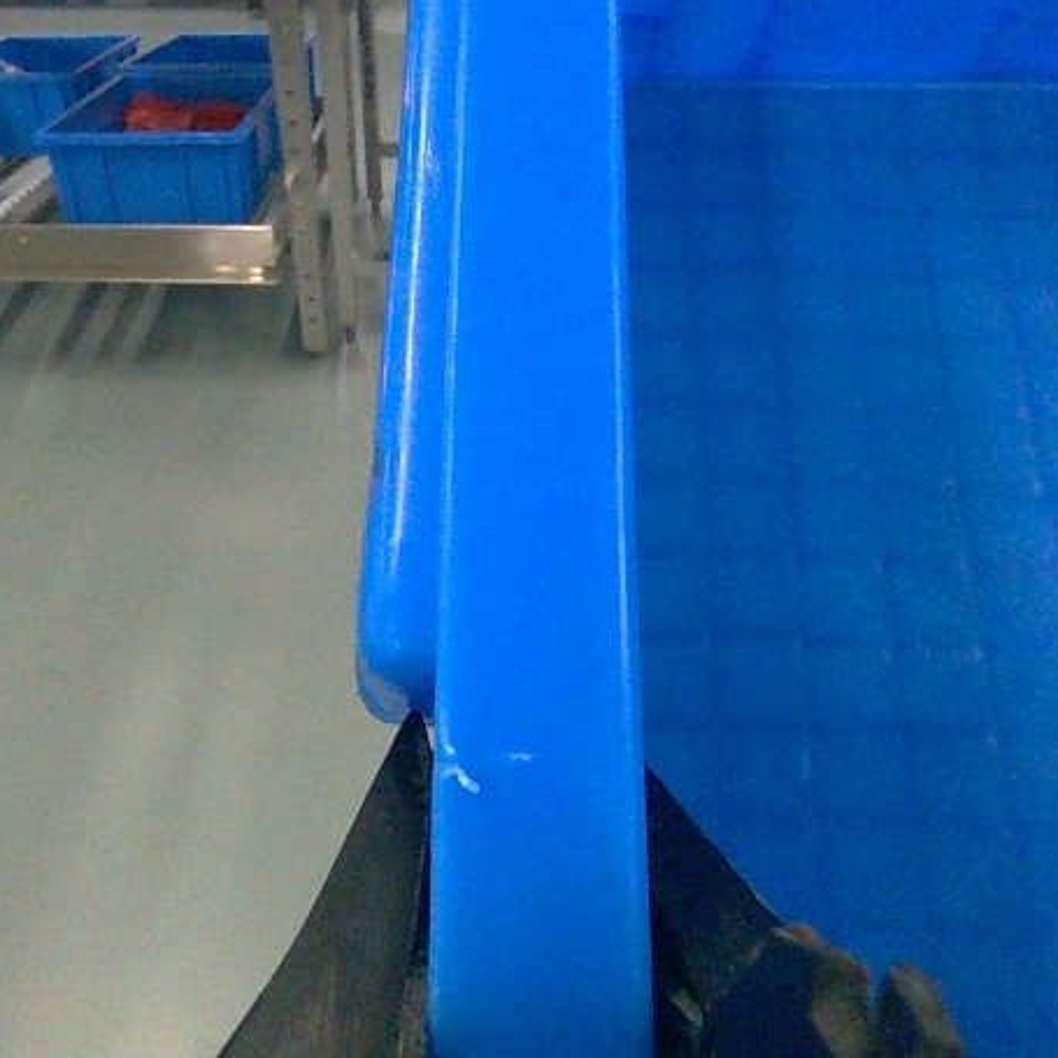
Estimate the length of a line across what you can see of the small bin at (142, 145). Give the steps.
Real size ≈ 39.1 cm
Edges: (43, 145), (277, 145)
Size in the image = 277 − 43 = 234 px
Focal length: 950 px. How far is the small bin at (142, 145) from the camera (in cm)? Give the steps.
Depth = focal length × real size / size in the image = 950 × 39.1 / 234 = 158.7 cm
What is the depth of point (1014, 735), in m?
0.221
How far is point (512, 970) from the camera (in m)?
0.061
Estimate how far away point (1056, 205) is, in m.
0.262
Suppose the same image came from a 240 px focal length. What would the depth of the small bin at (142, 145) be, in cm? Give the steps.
Depth = focal length × real size / size in the image = 240 × 39.1 / 234 = 40.1 cm
